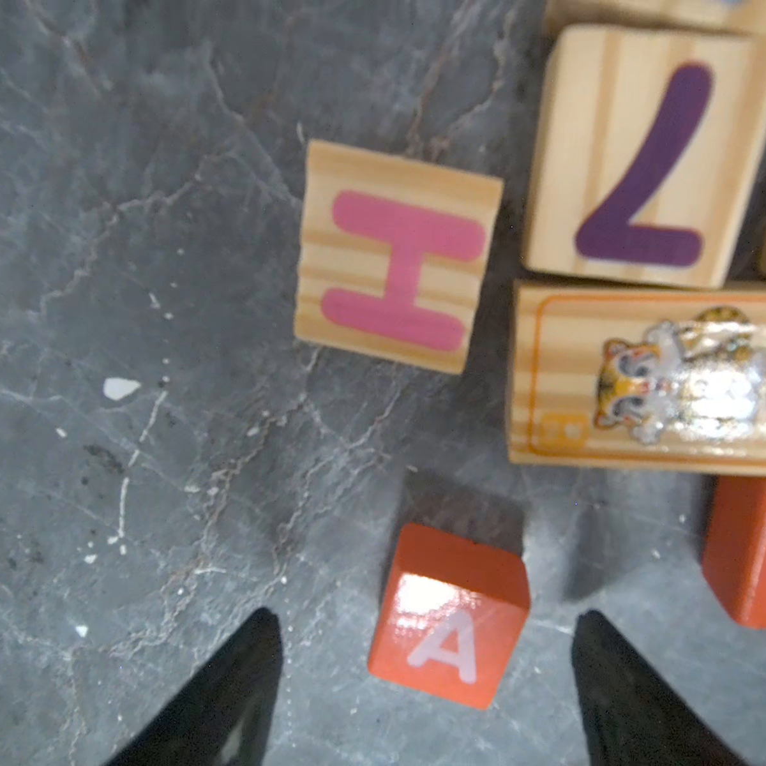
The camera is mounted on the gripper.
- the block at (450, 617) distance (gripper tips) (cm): 0.8
